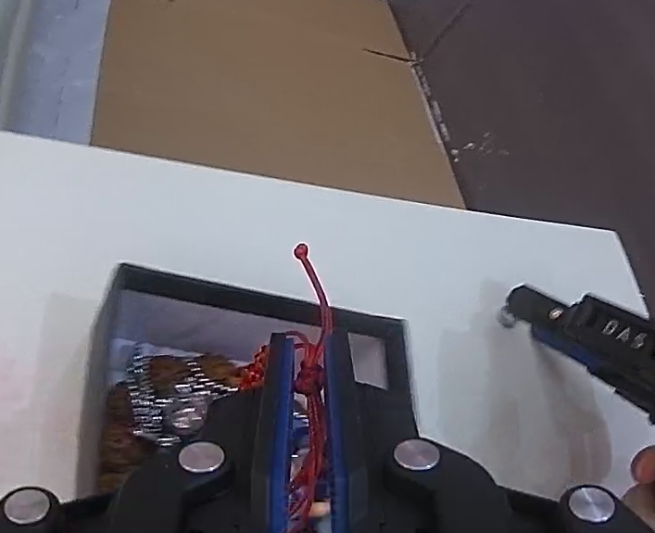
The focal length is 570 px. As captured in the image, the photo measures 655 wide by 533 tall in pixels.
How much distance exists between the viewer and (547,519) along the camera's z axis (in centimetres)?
7.3

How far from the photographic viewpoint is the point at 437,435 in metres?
0.259

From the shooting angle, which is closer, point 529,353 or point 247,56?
point 529,353

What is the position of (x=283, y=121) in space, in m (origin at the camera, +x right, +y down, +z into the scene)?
(-0.076, -0.248, 0.959)

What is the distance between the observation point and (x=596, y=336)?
0.219 meters

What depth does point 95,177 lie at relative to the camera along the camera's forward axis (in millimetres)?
235

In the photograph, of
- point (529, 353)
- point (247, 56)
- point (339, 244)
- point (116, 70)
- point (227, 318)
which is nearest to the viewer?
point (227, 318)

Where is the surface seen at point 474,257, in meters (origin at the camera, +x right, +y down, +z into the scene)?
(0.087, -0.004, 0.331)

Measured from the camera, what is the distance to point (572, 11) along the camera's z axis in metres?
0.845

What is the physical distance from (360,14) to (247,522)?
4.394 feet

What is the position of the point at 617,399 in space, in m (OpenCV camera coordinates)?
(0.190, 0.091, 0.334)

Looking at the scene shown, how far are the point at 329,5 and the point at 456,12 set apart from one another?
29.7 centimetres

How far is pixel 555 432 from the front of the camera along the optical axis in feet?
0.971

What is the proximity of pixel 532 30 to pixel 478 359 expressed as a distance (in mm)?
845

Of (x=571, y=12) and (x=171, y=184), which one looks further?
(x=571, y=12)

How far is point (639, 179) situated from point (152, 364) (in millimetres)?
778

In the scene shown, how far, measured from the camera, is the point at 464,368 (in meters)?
0.286

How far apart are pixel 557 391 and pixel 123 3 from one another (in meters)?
0.965

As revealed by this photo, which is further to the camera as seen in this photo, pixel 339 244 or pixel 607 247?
pixel 607 247

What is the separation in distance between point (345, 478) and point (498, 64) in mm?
1064

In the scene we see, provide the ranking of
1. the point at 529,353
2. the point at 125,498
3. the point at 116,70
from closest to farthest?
the point at 125,498 < the point at 529,353 < the point at 116,70

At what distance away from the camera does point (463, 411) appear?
0.274 m

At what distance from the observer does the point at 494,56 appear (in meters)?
1.015
